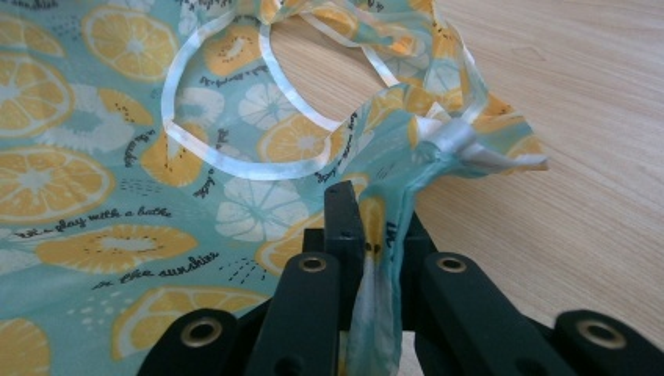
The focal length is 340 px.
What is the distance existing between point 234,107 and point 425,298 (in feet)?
0.57

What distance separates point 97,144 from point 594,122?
280 mm

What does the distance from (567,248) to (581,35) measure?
155 mm

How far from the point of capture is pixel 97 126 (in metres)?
0.20

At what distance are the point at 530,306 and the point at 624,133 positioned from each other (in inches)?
4.57

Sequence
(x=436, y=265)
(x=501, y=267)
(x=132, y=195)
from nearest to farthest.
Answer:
(x=436, y=265) → (x=501, y=267) → (x=132, y=195)

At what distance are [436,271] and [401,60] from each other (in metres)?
0.18

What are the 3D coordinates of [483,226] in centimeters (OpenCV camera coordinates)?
(7.4, 1.8, 16.4)

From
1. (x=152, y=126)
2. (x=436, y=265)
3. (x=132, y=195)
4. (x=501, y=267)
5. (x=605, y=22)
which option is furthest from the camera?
(x=605, y=22)

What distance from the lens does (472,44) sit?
22.5 cm

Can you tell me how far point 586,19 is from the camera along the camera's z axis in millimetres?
229

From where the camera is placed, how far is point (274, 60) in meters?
0.23

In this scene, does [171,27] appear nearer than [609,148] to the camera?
No

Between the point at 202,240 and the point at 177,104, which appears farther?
the point at 177,104

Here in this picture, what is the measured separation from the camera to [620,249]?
0.15 m

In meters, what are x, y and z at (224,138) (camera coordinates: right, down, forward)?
(-0.062, -0.030, 0.200)

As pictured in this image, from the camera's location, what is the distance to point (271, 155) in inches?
7.57

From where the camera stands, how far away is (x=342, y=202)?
9.4 centimetres

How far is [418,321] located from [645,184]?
0.17 metres

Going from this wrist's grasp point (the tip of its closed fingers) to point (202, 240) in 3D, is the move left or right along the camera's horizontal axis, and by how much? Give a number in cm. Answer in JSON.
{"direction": "left", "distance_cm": 7.1}

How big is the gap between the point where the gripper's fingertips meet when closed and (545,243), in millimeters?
104

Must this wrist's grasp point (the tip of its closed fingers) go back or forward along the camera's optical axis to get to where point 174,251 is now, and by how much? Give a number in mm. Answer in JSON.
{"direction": "forward", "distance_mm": 48}

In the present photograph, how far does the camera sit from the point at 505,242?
16.0 centimetres

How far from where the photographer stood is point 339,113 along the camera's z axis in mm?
205

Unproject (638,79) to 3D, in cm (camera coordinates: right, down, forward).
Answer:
(18.4, -6.6, 20.2)

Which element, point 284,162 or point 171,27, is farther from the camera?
point 171,27

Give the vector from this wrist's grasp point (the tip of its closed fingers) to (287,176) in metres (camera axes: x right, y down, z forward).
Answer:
(-0.032, -0.015, 0.072)
